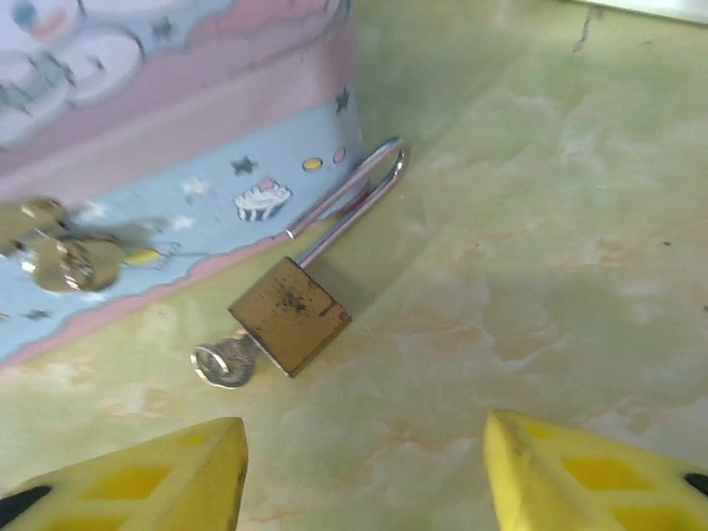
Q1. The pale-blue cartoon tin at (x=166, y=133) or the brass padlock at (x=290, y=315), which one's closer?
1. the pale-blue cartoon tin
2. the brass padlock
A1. 1

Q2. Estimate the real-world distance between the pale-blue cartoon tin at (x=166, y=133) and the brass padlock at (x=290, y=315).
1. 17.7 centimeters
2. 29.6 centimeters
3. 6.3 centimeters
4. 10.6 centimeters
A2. 3

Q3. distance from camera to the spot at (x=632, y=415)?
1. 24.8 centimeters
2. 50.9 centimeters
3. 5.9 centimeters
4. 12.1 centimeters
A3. 4

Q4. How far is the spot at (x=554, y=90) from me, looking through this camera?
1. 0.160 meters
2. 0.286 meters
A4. 1

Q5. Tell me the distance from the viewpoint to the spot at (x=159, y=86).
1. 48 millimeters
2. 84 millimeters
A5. 2

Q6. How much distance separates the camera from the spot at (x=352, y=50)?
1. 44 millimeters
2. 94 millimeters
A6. 2

